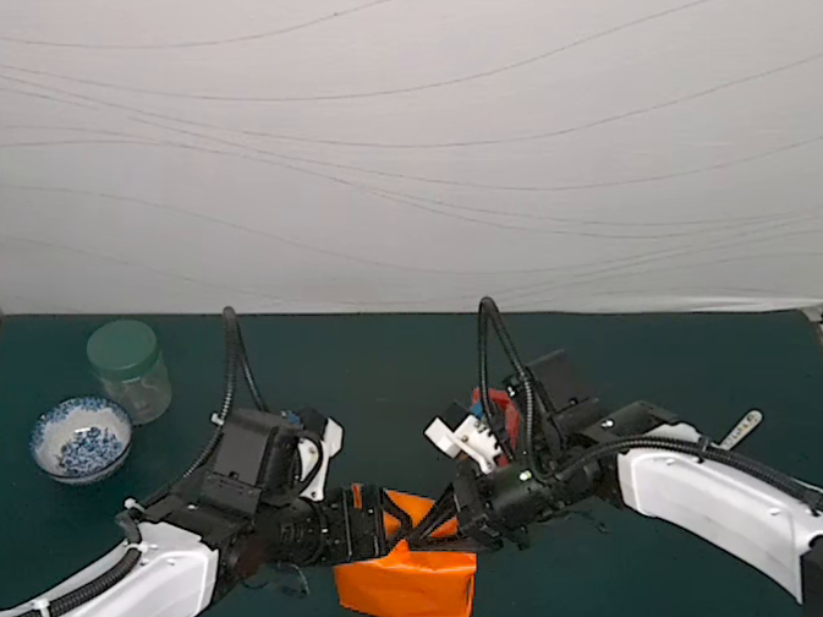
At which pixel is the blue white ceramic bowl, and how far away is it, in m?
(81, 440), 1.095 m
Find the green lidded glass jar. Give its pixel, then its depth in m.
(126, 356), 1.056 m
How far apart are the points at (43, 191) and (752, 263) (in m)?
0.93
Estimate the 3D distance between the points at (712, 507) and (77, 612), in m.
0.41
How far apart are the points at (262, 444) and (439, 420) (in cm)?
22.8
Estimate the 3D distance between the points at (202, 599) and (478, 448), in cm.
32.3
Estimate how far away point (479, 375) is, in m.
0.86
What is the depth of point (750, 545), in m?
0.59
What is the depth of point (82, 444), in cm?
109.1
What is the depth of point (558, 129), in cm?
106.3
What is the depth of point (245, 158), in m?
1.09
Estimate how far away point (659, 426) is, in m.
0.69
